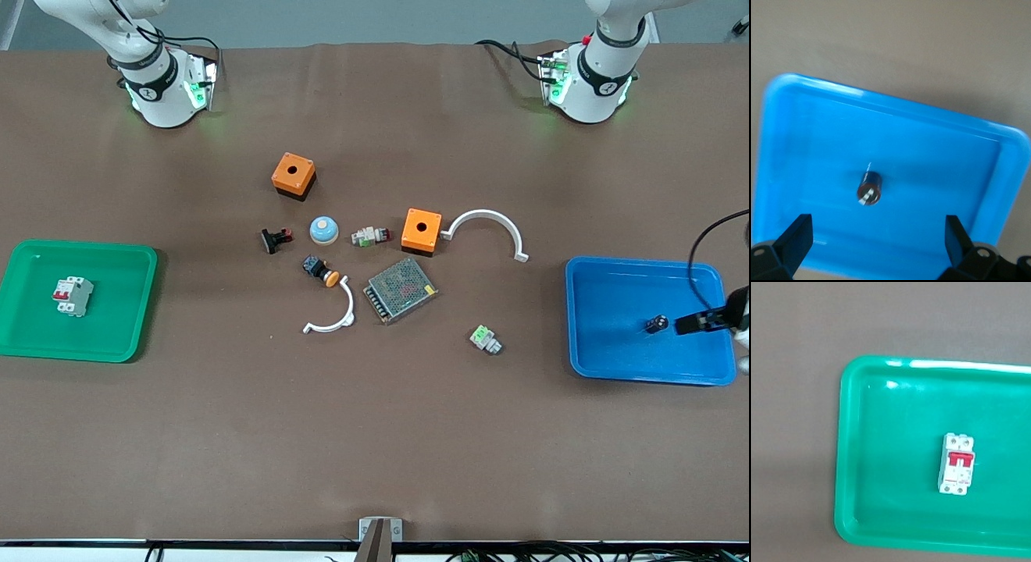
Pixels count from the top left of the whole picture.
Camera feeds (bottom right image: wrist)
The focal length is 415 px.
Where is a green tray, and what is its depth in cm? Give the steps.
Pixel: (861, 520)
Opposite edges: (954, 552), (967, 363)
Size in the image = sqrt((967 - 954)^2 + (552 - 363)^2) = 189 px
Actual size: about 26.0 cm
Distance from the camera = focal length * actual size / size in the image = 415 * 26.0 / 189 = 57.1 cm
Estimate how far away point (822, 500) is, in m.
0.610
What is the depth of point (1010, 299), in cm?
54.9
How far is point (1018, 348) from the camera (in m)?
0.559
